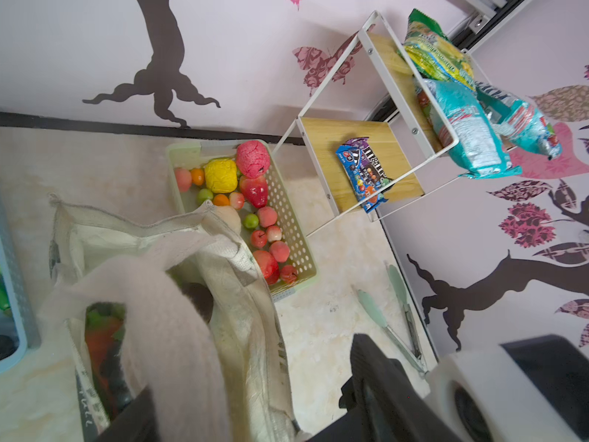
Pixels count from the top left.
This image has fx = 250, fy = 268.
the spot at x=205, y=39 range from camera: 409 millimeters.
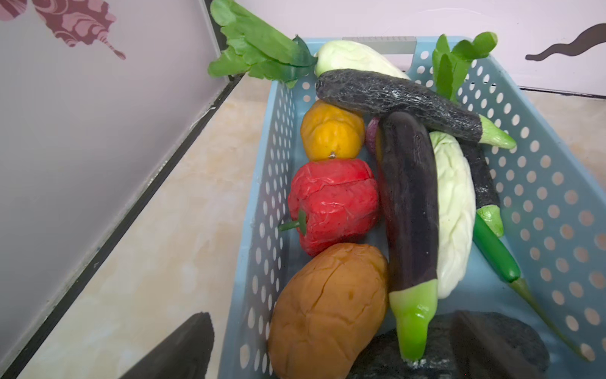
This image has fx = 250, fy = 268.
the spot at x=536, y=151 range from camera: 173 millimeters.
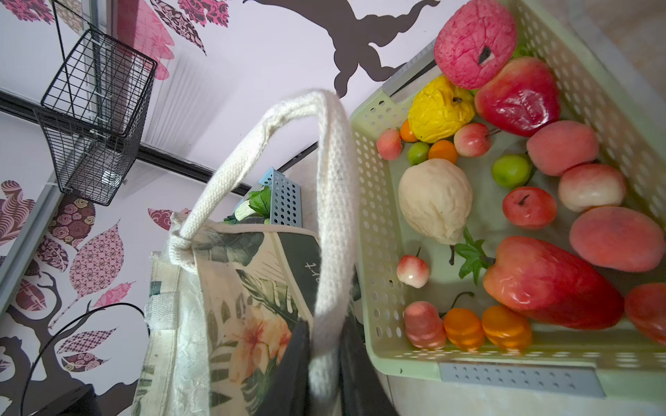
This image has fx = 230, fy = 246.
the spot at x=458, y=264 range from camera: 245 millimeters.
